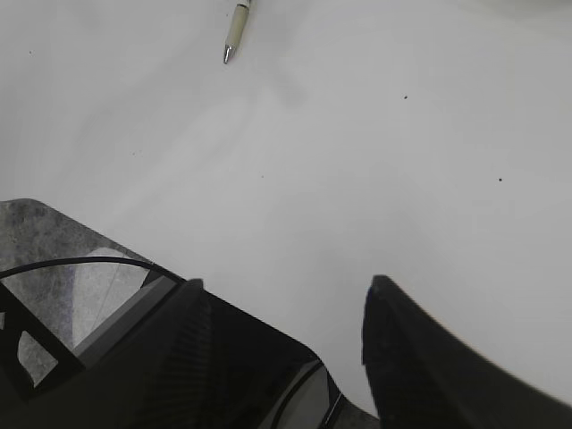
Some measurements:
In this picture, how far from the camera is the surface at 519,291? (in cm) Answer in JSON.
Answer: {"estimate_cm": 35.2}
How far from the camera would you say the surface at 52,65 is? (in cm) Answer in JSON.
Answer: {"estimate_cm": 45.8}
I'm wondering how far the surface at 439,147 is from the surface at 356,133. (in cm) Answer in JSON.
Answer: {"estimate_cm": 7.1}
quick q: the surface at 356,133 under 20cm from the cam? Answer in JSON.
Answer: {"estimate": false}
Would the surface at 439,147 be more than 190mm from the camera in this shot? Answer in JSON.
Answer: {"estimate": true}
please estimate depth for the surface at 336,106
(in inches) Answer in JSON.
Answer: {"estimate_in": 15.6}
